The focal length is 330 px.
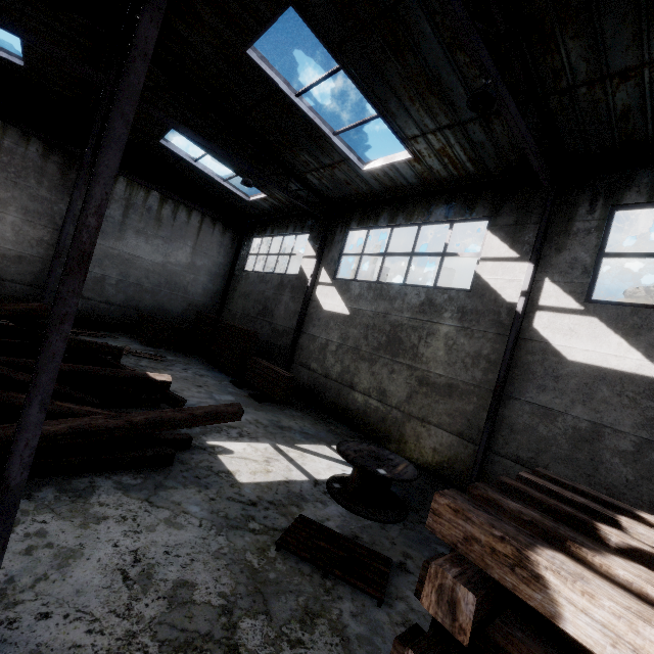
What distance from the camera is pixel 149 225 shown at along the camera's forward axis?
1652cm

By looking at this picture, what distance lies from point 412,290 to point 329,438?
495 cm

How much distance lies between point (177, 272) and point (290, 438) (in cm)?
1334

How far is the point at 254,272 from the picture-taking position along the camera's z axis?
1773 cm

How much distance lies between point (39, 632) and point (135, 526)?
1319mm

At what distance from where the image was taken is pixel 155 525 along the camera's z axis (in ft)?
12.8

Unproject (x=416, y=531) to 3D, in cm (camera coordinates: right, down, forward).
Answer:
(148, 339, 541)

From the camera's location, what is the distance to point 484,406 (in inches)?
303

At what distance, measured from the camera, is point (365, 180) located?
11.0m

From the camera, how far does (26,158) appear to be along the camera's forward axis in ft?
43.8

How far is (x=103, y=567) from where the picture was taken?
10.4ft

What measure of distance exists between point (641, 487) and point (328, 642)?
5936 mm

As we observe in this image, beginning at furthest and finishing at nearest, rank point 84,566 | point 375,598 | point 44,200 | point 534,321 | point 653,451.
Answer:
1. point 44,200
2. point 534,321
3. point 653,451
4. point 375,598
5. point 84,566

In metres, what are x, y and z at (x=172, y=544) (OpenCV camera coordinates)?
(-1.75, 2.45, 3.70)

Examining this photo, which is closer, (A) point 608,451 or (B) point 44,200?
(A) point 608,451

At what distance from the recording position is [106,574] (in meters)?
3.10

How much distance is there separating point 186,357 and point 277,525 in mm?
11511

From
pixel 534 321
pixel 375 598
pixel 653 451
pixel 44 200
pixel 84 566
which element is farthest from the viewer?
pixel 44 200

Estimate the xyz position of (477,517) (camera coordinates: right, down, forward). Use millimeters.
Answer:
(826, 1044, 1792)

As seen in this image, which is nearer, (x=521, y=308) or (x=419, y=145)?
(x=521, y=308)

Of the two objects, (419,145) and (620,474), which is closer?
(620,474)

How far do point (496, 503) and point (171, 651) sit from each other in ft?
9.15

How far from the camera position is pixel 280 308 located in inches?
591
